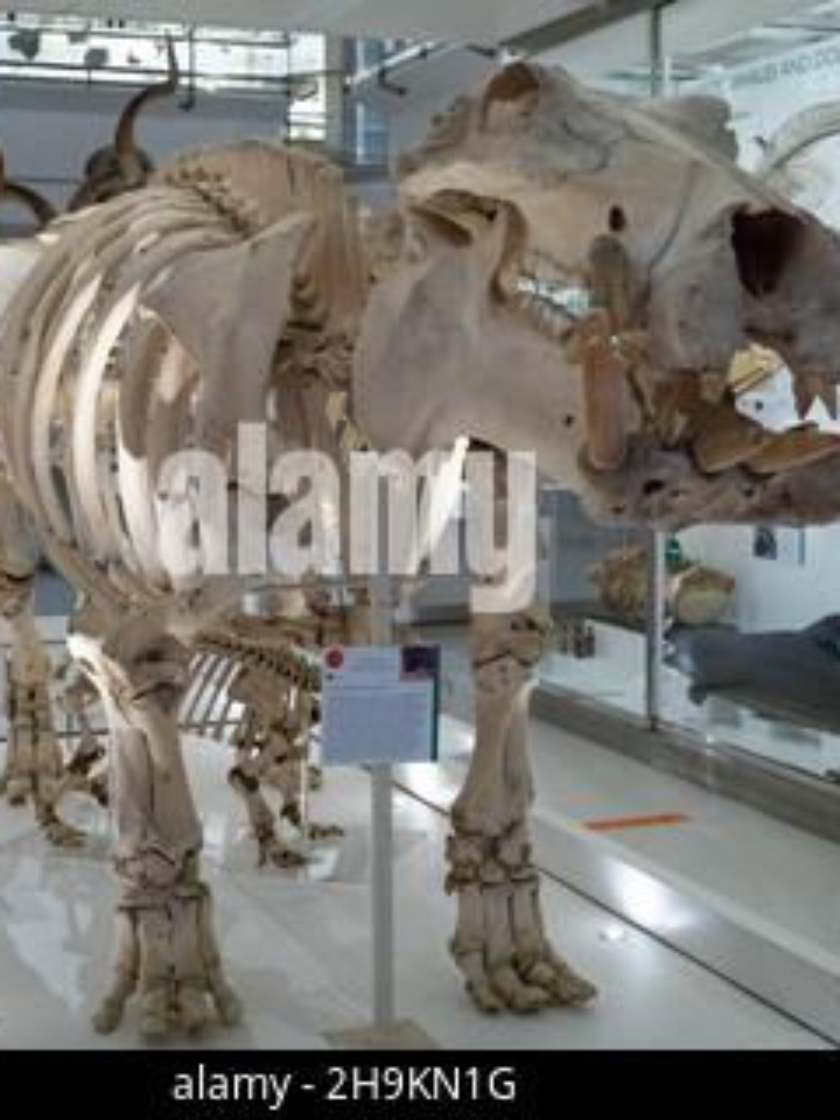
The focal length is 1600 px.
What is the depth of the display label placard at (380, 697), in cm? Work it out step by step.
Endpoints: (320, 705), (440, 705)
True span ≈ 20.1 cm
Span in the image = 440 − 320 = 120 px
Depth = focal length × true span ÷ span in the image = 1600 × 20.1 ÷ 120 = 268.0 cm
